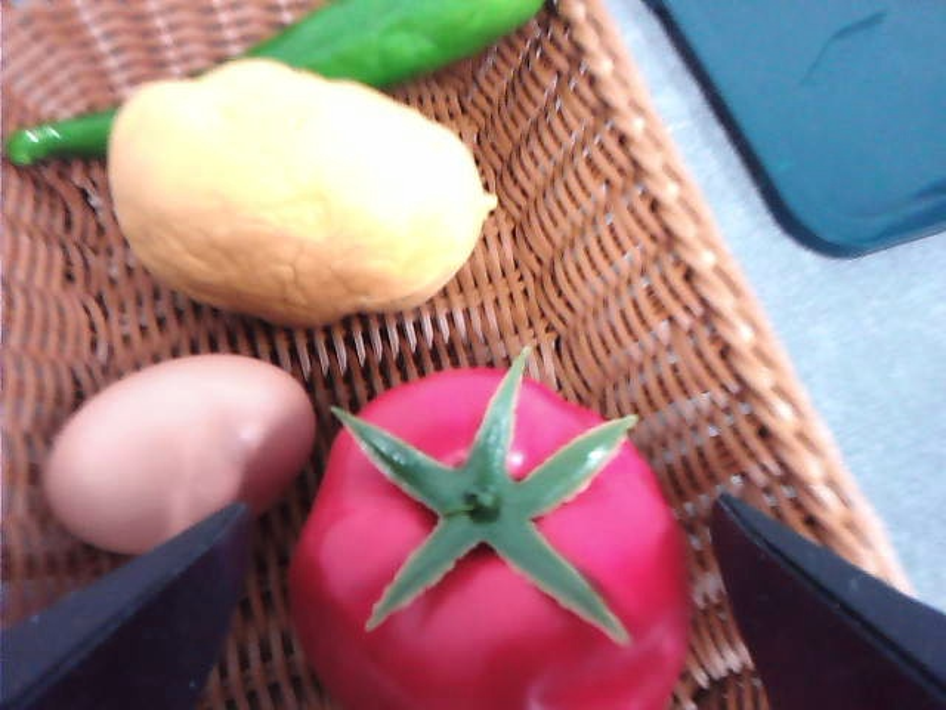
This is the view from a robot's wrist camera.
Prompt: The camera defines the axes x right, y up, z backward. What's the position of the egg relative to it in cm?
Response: (-6.5, -1.8, -15.2)

